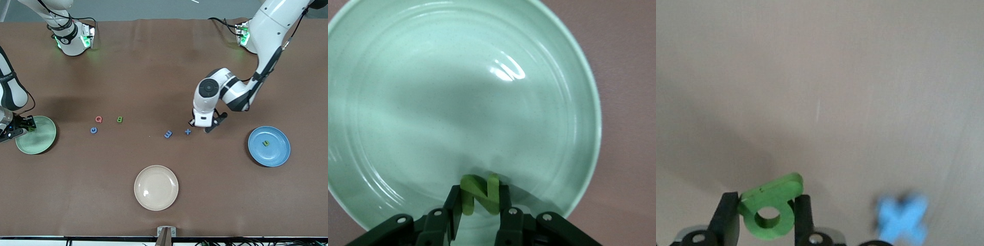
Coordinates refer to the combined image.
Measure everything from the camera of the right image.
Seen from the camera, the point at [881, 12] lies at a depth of 6 in.
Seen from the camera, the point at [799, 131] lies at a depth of 7 in.
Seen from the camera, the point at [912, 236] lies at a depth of 7 in.
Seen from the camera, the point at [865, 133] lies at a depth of 7 in.
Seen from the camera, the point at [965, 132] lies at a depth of 7 in.
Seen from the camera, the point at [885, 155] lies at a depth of 7 in.
